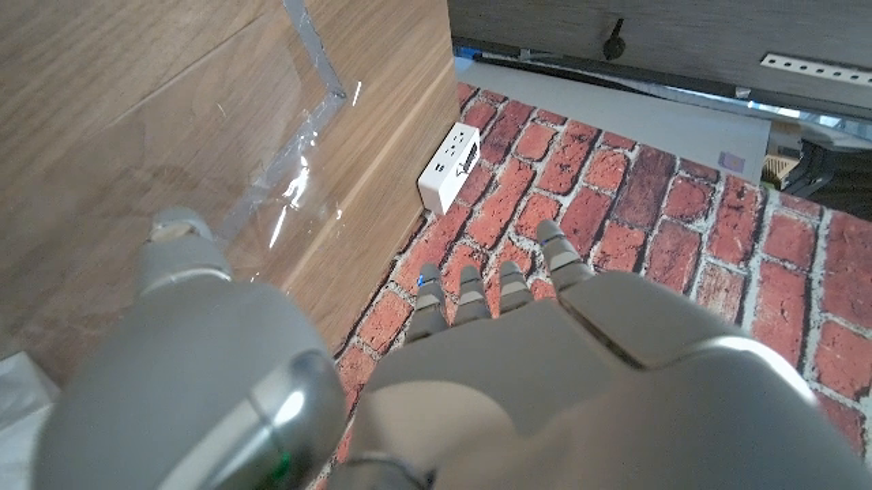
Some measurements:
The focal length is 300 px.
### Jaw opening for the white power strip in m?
0.07

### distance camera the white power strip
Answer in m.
0.51

